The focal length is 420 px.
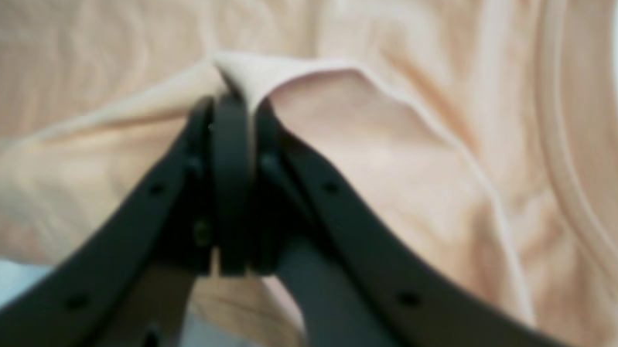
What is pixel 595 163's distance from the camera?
204 millimetres

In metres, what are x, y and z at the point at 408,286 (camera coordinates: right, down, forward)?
(0.014, 0.016, 0.064)

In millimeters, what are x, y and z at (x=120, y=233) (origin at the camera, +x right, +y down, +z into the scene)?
(-32, 10, 69)

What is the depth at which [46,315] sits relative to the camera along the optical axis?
0.172 ft

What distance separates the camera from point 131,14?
0.959 ft

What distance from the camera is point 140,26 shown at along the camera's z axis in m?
0.288

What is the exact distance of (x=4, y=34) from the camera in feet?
1.068

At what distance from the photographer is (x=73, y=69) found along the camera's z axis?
295mm

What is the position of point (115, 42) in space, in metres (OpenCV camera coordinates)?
(-0.143, -0.097, 0.291)

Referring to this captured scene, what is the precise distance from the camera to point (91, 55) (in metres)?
0.294

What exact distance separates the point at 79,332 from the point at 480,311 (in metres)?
0.052

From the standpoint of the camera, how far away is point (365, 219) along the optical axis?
78 mm

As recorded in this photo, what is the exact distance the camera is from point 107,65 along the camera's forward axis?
28.9 centimetres
